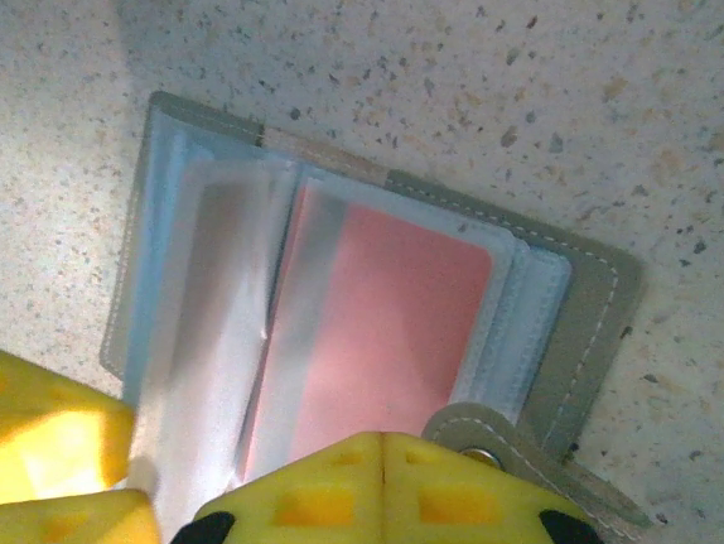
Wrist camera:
In camera coordinates, the spot at pixel (x=294, y=322) has a depth of 5.0 inches.
In camera coordinates, the spot at pixel (x=1, y=94) has a depth of 10.5 inches.
In camera coordinates, the spot at pixel (x=438, y=259) has a depth of 4.1 inches.
In camera coordinates, the spot at pixel (x=361, y=270) has a depth of 4.5 inches.
In camera coordinates, the spot at pixel (x=681, y=192) has a depth of 3.2 inches.
In camera coordinates, the spot at pixel (x=136, y=279) has a depth of 7.4 inches.
From where the picture was taken, the spot at pixel (x=59, y=34) is about 8.8 inches away.
